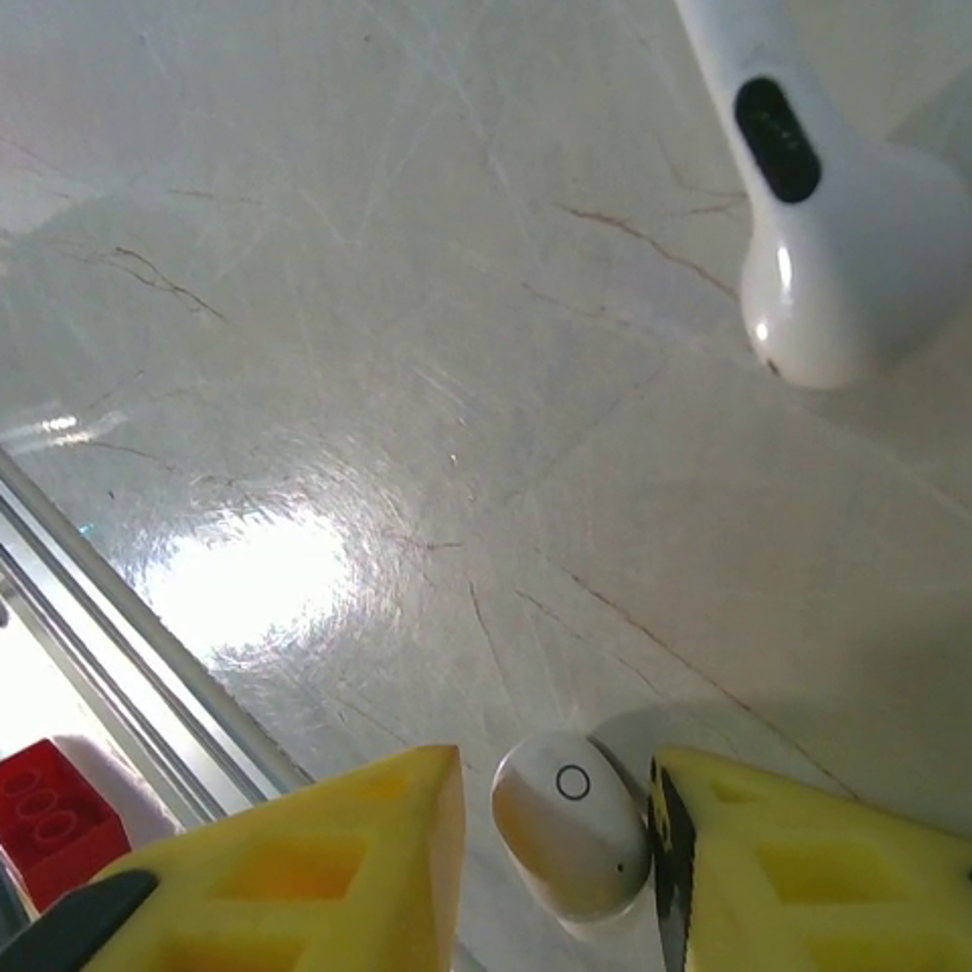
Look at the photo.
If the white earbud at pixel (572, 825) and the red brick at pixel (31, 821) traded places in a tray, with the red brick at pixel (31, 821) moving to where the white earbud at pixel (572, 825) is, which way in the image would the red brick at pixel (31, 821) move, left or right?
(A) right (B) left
(A)
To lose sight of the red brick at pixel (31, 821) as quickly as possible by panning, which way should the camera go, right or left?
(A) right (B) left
(A)
